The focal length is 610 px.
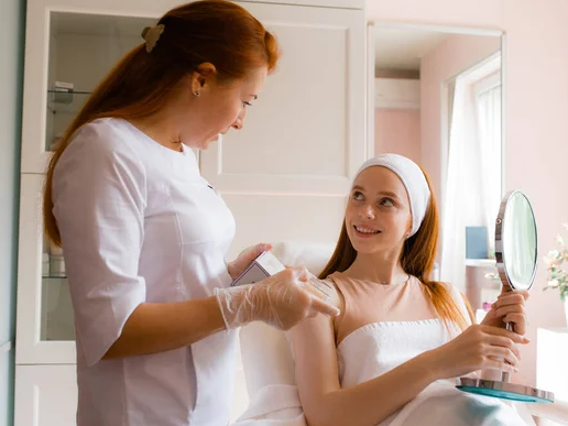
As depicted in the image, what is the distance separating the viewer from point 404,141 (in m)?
2.68

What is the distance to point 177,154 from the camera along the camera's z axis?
1.09 m

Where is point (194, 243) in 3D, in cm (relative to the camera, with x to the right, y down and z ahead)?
(-15, 5, 103)

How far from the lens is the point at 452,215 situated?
2.79 m

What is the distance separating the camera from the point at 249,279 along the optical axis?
112 centimetres

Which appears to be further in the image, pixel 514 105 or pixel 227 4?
pixel 514 105

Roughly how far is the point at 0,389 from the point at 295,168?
48.7 inches

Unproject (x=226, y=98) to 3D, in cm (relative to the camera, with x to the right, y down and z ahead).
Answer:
(-10, -20, 107)

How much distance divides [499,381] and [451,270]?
172cm

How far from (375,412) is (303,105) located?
1.32 m

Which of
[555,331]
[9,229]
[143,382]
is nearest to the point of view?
[143,382]

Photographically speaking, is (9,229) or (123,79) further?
(9,229)

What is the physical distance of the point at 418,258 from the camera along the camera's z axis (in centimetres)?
162

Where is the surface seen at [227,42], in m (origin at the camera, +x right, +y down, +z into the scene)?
(-0.10, -0.29, 1.04)

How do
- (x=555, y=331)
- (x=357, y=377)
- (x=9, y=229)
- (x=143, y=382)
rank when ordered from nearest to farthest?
(x=143, y=382)
(x=357, y=377)
(x=9, y=229)
(x=555, y=331)

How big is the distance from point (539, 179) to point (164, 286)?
2.41 m

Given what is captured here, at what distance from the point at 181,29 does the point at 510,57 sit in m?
2.30

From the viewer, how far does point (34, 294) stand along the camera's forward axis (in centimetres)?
207

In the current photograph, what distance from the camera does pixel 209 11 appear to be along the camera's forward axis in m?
1.05

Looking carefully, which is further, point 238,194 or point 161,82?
point 238,194

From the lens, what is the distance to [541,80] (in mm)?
2935

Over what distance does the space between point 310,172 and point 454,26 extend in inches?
44.6

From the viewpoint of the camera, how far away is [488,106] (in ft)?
9.35
